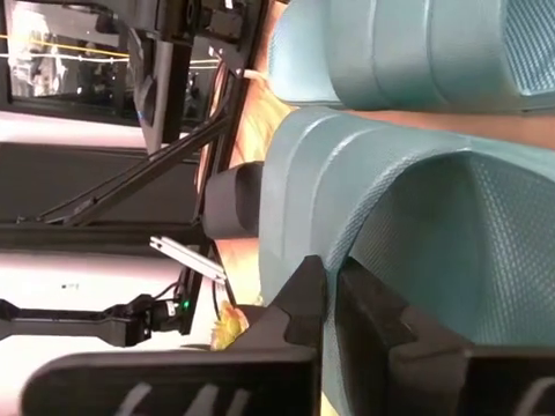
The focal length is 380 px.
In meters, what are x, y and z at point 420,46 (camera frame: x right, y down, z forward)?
(0.052, -0.059, 0.133)

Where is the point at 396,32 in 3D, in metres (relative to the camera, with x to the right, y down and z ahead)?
(0.045, -0.067, 0.140)

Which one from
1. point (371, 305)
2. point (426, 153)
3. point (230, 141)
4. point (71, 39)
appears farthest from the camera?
point (71, 39)

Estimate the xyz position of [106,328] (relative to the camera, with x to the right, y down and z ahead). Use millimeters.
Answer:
(-341, 243, 764)

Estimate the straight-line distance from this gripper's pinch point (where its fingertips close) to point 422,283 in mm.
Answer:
47

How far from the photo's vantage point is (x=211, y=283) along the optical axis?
730 mm

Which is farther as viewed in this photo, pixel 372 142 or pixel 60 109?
pixel 60 109

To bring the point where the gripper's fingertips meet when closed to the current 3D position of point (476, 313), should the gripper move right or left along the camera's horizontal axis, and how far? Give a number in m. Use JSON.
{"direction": "right", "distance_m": 0.051}

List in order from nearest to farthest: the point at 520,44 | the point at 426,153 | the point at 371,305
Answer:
the point at 371,305, the point at 426,153, the point at 520,44

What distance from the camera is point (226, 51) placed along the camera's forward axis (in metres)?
0.60

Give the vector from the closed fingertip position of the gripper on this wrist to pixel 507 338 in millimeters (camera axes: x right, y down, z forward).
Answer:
(56, 22, 5)

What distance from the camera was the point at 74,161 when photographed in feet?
10.74

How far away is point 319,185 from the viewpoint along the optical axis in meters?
0.12

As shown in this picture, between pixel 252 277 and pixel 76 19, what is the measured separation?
142.43 inches

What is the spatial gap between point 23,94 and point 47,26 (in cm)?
64.3

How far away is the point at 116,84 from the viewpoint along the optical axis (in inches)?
142.58

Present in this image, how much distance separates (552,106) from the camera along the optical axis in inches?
4.74

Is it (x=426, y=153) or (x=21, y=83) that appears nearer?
(x=426, y=153)

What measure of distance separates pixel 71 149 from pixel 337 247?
3734 millimetres

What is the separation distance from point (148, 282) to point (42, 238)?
278.7 centimetres

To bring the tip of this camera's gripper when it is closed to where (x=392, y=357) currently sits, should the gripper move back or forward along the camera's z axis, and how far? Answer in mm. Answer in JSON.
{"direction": "back", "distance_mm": 52}

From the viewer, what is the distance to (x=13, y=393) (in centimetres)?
290.8

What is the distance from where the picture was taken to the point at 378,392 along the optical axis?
0.206ft

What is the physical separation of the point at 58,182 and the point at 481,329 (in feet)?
11.67

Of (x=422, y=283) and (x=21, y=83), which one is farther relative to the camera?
(x=21, y=83)

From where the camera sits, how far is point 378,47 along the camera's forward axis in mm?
148
